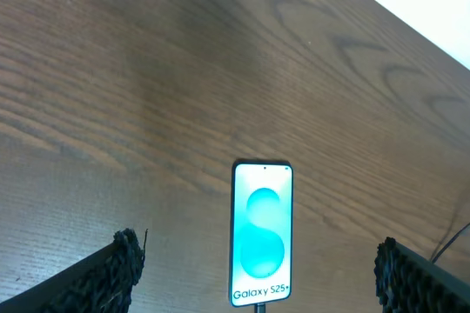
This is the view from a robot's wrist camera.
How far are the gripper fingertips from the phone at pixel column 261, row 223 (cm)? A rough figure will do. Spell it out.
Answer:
twenty-three centimetres
